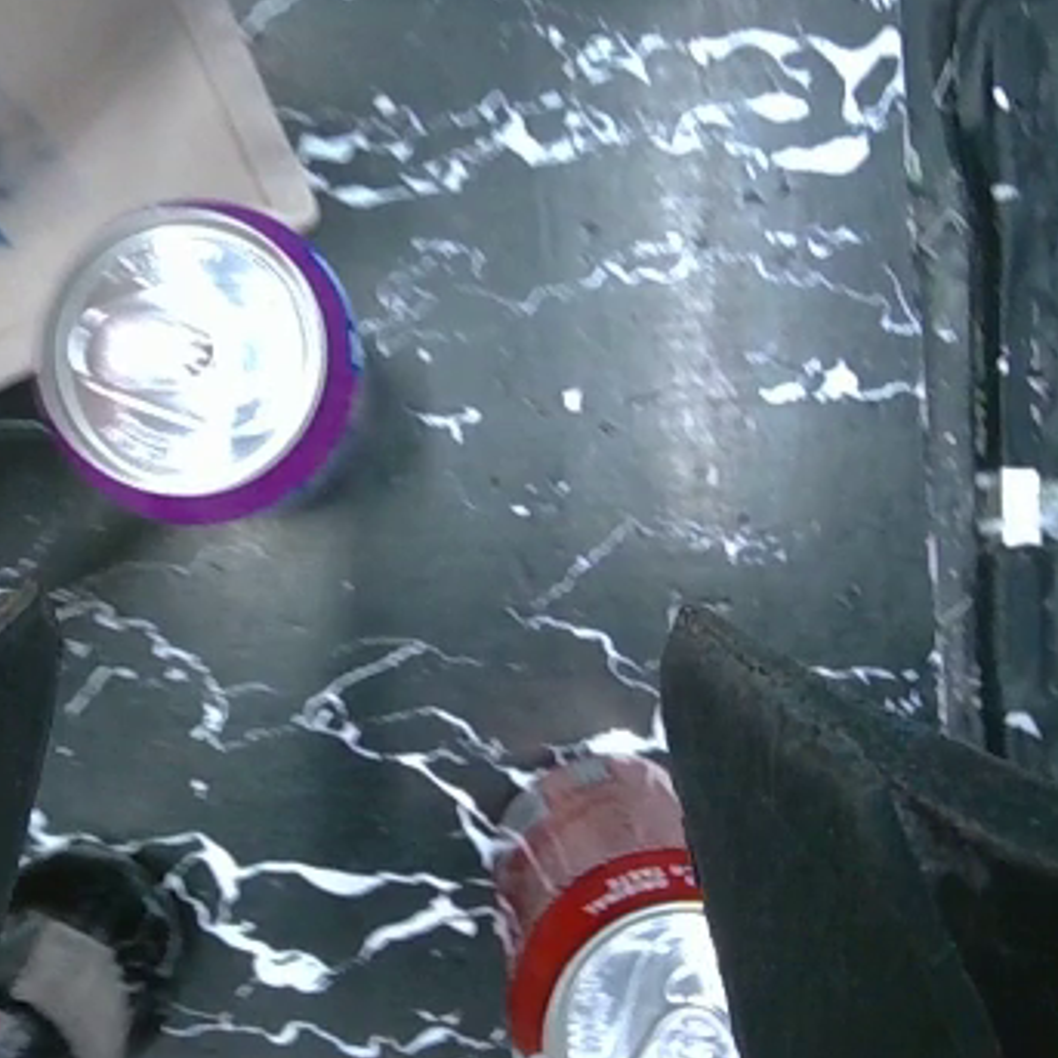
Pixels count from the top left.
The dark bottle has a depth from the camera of 259 mm.
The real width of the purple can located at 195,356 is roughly 62 mm.
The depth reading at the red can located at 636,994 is 221 mm.
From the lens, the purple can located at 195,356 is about 230 mm away.
